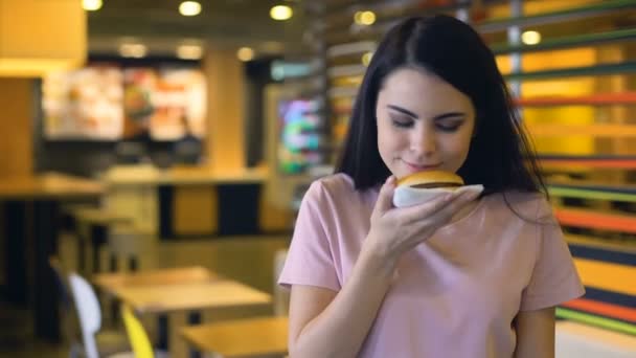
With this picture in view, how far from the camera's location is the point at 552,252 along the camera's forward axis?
5.01 ft

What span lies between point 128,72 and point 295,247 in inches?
731

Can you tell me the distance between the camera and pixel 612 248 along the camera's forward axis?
259cm

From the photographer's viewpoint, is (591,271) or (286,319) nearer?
(591,271)

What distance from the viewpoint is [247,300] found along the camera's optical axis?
4.40 metres

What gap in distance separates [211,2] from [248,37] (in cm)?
151

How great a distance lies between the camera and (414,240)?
135 centimetres

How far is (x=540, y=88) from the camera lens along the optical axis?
1127cm

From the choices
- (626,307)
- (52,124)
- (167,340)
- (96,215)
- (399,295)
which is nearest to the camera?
(399,295)

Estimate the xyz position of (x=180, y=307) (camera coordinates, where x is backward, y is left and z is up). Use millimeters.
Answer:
(-4293, 588, -548)

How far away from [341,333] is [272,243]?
12732mm

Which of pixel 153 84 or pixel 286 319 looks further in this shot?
pixel 153 84

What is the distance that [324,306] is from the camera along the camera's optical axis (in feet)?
4.76

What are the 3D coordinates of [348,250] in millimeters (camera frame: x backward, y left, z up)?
(-1467, -45, -105)

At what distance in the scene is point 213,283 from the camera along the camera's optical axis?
495 centimetres

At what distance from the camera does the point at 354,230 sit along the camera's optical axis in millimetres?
1485

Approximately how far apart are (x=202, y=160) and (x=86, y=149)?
2606 mm

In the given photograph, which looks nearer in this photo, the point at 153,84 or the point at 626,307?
the point at 626,307

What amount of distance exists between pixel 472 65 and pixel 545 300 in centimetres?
37

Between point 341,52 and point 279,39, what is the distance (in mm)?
9364

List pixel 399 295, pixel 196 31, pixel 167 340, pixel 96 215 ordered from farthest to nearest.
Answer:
1. pixel 196 31
2. pixel 96 215
3. pixel 167 340
4. pixel 399 295

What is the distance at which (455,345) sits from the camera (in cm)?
141

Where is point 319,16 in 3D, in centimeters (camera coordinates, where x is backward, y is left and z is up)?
(-459, -1, 74)
